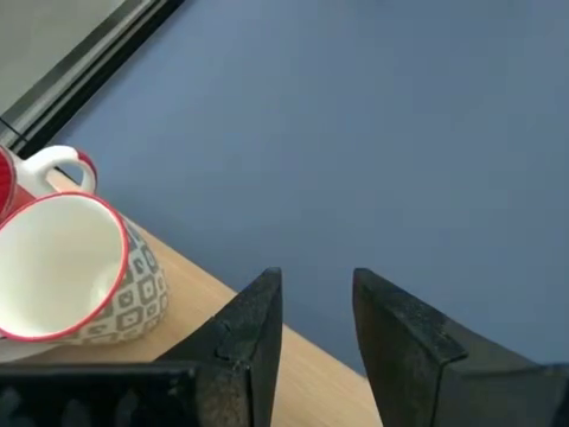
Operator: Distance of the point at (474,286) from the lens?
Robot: 0.345 metres
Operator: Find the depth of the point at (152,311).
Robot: 0.256 metres
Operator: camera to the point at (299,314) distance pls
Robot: 0.345 metres
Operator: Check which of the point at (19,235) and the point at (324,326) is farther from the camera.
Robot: the point at (324,326)
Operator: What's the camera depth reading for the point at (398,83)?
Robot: 0.437 metres
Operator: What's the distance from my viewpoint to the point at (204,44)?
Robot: 0.476 metres
